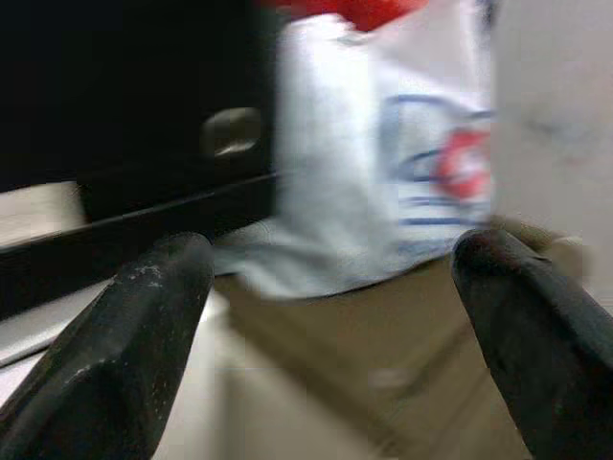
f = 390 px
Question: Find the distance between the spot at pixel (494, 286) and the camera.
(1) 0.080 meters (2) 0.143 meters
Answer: (1) 0.080 meters

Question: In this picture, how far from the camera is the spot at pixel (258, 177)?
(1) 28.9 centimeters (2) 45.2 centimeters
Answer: (1) 28.9 centimeters

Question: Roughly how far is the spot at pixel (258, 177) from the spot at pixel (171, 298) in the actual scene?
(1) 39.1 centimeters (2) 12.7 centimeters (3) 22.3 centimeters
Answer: (3) 22.3 centimeters

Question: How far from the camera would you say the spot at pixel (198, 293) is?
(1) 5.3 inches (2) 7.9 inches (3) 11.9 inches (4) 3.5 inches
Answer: (4) 3.5 inches

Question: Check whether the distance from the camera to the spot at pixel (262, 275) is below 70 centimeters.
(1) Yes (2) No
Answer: (1) Yes

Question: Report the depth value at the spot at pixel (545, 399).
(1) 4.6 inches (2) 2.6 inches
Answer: (2) 2.6 inches

